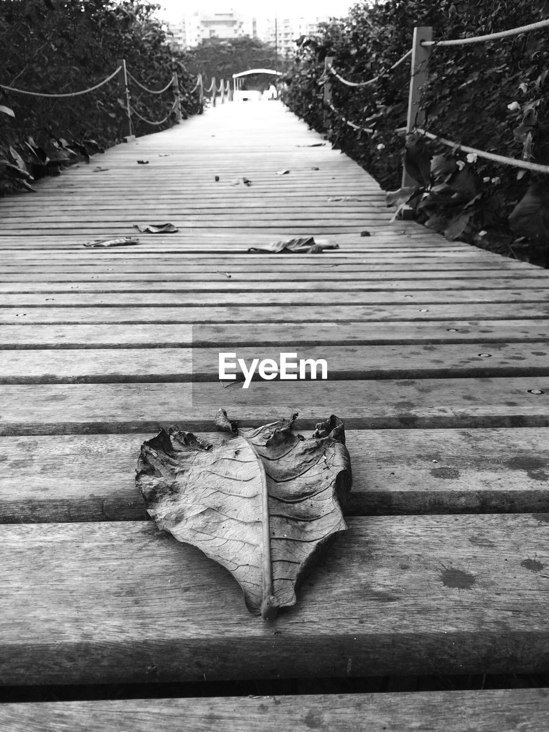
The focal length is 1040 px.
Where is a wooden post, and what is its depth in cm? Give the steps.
Location: (416, 86)
Endpoints: (406, 185), (422, 26)
Span in pixels = sqrt((422 - 406)^2 + (185 - 26)^2) = 160 px
True span: about 72.0 cm
Depth = focal length * true span / span in pixels = 1040 * 72.0 / 160 = 468.0 cm
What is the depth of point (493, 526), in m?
2.064
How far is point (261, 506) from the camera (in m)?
2.040
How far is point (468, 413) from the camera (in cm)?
237.4
